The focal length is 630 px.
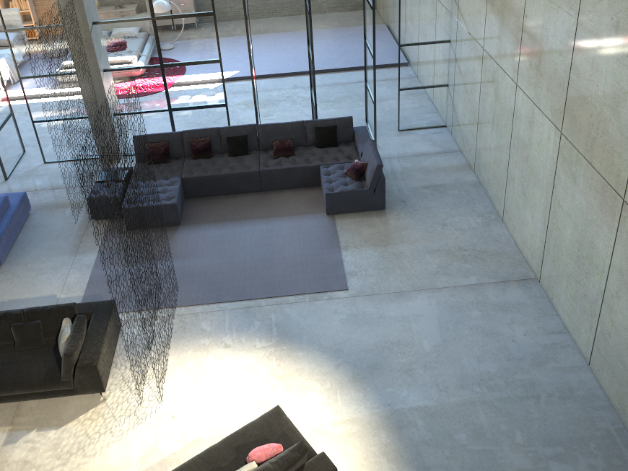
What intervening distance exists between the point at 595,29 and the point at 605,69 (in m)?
0.43

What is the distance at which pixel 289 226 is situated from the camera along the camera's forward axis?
9.97m

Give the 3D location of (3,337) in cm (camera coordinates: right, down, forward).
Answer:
(-364, 117, 768)

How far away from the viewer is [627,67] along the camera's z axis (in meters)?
5.69

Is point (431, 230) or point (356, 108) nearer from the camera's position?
point (431, 230)

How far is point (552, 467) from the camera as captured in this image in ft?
21.7

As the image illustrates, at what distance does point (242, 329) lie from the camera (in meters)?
8.29

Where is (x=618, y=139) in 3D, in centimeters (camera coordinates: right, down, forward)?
(294, -92, 606)

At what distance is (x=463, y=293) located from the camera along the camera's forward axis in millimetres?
8583

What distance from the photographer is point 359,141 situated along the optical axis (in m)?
10.8

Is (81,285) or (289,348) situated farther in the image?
(81,285)

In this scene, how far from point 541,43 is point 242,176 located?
521cm

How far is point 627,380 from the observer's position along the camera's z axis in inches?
264

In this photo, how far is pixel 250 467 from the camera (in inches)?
236

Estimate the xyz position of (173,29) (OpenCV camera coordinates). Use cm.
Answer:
(-246, -359, 1066)

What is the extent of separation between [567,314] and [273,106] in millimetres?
7756

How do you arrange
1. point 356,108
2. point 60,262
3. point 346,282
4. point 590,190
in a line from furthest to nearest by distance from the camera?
point 356,108 → point 60,262 → point 346,282 → point 590,190

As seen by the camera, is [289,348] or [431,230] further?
[431,230]

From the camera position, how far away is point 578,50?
6.55m

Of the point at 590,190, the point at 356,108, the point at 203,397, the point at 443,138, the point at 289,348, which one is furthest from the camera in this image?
the point at 356,108

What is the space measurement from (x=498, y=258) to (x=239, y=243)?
3.78 m

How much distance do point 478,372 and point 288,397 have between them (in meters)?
2.18

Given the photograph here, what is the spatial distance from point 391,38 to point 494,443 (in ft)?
38.7
